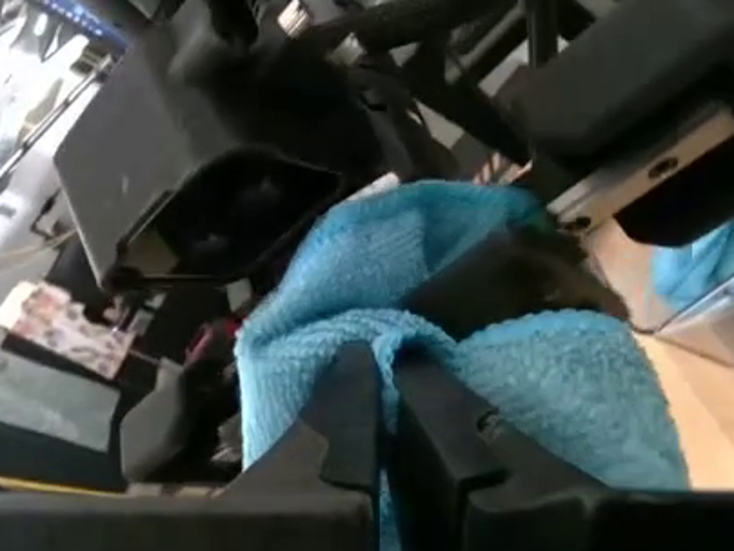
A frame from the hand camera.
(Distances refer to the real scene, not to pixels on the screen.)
Q: Give an estimate of the distance between the spot at pixel (x=62, y=277) and the spot at pixel (x=442, y=539). No need to be exact. Use a full sentence.
A: The distance from the spot at pixel (x=62, y=277) to the spot at pixel (x=442, y=539) is 193 inches.
Q: Determine whether the spot at pixel (x=671, y=311) is located at a distance greater than 10 inches from the camera.
A: yes
Q: Which has more distance from the camera: the spot at pixel (x=678, y=320) or the spot at pixel (x=696, y=531)? Use a full sentence.
A: Of the spot at pixel (x=696, y=531) and the spot at pixel (x=678, y=320), the one sitting further away is the spot at pixel (x=678, y=320).
